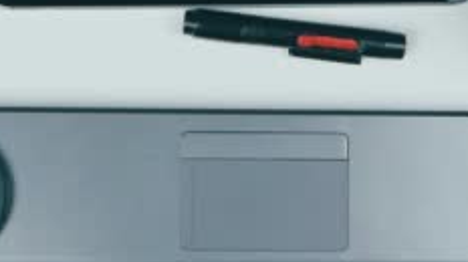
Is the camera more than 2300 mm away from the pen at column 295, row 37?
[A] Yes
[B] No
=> [B]
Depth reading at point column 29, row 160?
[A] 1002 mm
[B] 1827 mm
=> [A]
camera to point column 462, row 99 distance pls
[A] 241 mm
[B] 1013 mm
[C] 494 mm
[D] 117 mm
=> [B]
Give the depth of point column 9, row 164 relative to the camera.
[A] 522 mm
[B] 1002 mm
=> [B]
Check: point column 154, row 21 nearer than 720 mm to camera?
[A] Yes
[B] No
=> [B]
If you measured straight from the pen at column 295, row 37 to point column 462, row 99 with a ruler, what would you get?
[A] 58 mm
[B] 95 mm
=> [B]
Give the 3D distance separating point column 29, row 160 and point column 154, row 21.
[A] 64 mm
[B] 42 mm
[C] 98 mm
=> [C]
